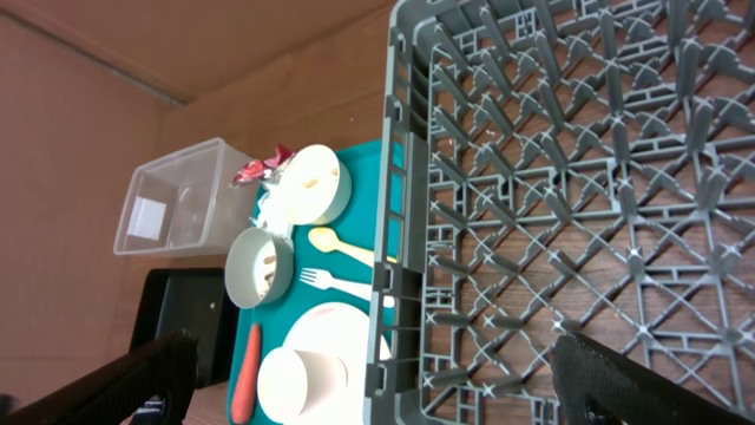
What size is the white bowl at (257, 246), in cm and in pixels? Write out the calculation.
True span: about 11.7 cm
Edges: (258, 228), (258, 303)
Apparent span = 303 - 228 = 75 px
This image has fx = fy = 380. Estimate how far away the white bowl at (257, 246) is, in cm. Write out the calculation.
Distance = focal length * true span / apparent span = 380 * 11.7 / 75 = 59.3 cm
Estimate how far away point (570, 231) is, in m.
0.37
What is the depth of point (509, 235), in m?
0.40
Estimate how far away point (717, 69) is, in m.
0.33
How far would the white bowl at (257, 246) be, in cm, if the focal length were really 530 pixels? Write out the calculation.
Distance = focal length * true span / apparent span = 530 * 11.7 / 75 = 82.7 cm
